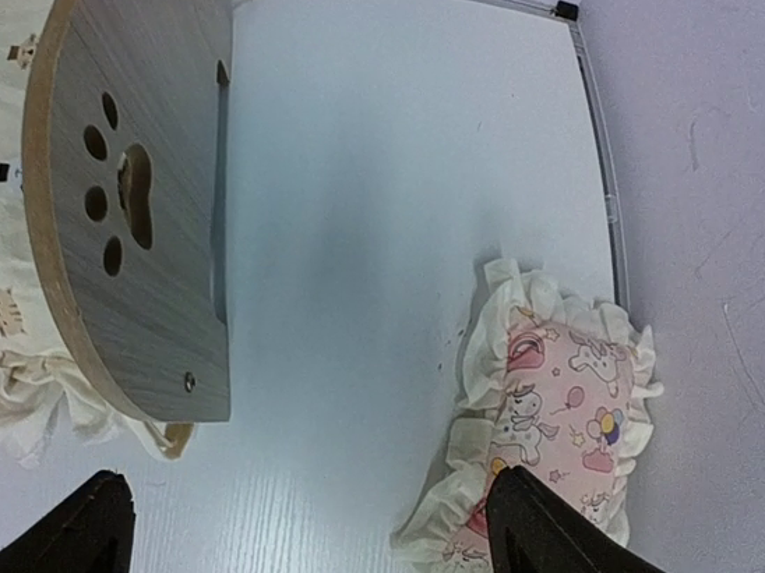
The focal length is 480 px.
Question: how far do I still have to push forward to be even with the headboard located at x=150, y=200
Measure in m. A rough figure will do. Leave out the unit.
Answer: 0.16

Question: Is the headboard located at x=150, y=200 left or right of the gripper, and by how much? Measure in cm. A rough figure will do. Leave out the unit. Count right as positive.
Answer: -8

